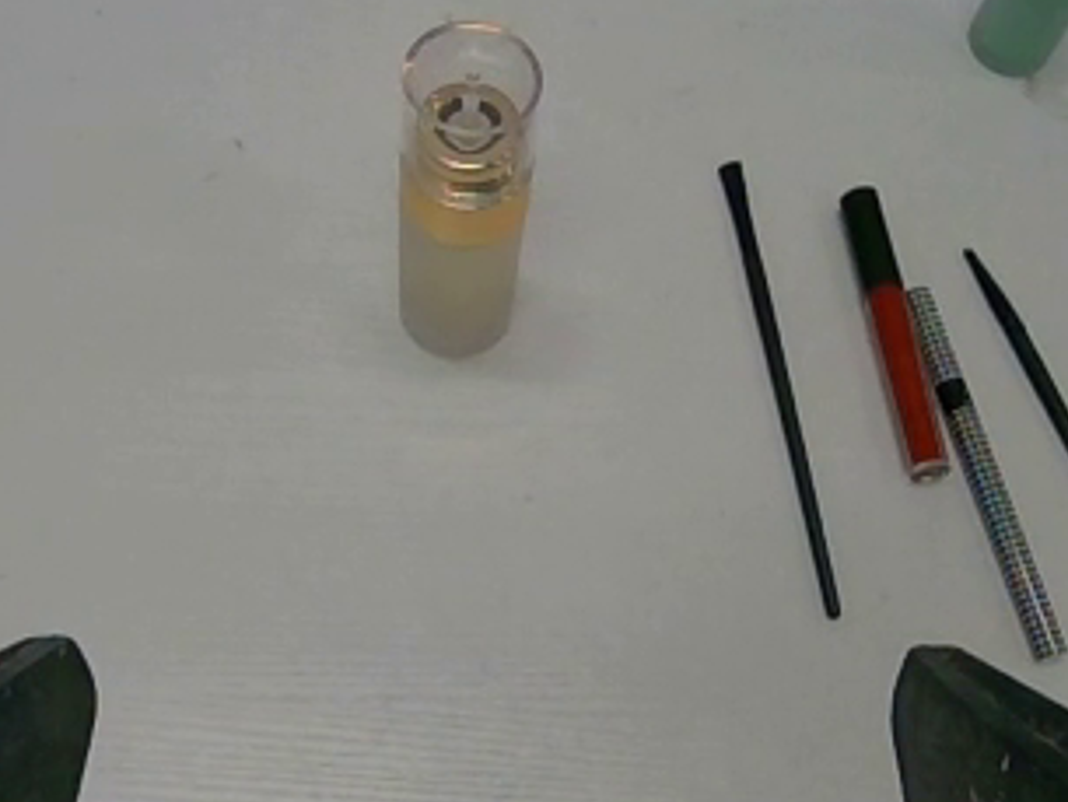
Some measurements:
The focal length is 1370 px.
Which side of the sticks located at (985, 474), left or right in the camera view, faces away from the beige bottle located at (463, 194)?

right

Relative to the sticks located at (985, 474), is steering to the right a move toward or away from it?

toward

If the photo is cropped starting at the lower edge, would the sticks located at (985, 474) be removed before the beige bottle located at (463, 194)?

yes

